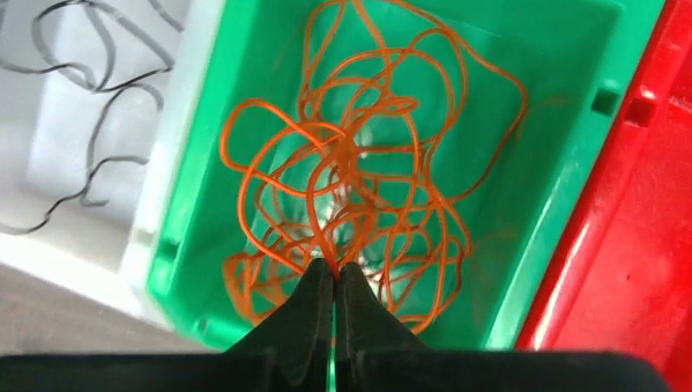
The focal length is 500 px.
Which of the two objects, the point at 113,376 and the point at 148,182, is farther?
the point at 148,182

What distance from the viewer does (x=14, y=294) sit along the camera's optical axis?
0.267 metres

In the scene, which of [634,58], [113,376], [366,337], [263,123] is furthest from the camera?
[263,123]

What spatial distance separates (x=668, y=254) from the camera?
219mm

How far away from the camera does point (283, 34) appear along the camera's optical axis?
183 millimetres

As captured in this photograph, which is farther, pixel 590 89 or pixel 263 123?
pixel 263 123

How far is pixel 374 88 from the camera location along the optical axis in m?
0.220

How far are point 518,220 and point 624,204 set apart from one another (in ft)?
0.280

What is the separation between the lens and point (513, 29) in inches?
7.60

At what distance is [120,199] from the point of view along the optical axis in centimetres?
24.3

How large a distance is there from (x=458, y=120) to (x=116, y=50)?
158 millimetres

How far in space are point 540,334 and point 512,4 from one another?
4.21 inches

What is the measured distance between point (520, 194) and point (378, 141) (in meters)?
0.072

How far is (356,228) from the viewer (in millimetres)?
223

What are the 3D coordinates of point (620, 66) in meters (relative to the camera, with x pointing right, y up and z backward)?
(0.078, 0.037, -0.142)

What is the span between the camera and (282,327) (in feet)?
0.297

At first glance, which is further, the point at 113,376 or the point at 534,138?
the point at 534,138

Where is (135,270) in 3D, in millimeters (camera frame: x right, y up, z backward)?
(-72, -26, -171)

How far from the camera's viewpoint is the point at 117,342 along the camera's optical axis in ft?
0.862

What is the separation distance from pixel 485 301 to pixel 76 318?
0.710 ft

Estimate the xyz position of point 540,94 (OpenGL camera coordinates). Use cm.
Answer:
(7.6, 4.0, -19.7)

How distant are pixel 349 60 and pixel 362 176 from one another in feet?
0.165

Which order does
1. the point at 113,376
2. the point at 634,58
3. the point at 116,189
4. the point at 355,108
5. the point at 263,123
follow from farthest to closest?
the point at 116,189 → the point at 355,108 → the point at 263,123 → the point at 634,58 → the point at 113,376
